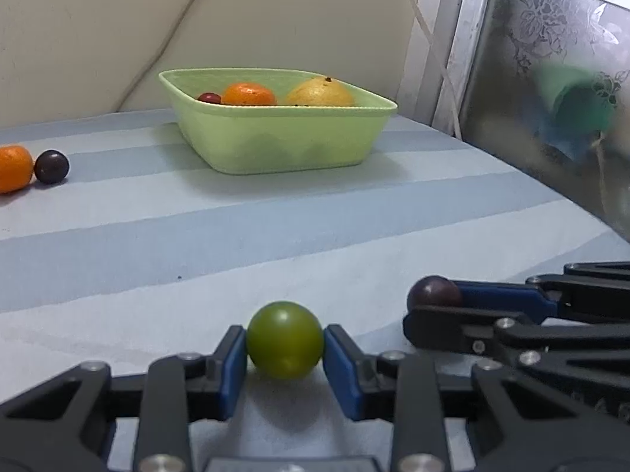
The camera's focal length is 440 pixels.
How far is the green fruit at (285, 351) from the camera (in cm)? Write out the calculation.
Real size ≈ 2.7 cm
Endpoints: (285, 300), (285, 380)
Size in pixels = 380 - 300 = 80 px
Distance = focal length · real size / size in pixels = 440 · 2.7 / 80 = 14.8 cm
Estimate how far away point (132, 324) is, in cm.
17.1
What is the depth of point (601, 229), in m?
0.326
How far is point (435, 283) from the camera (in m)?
0.178
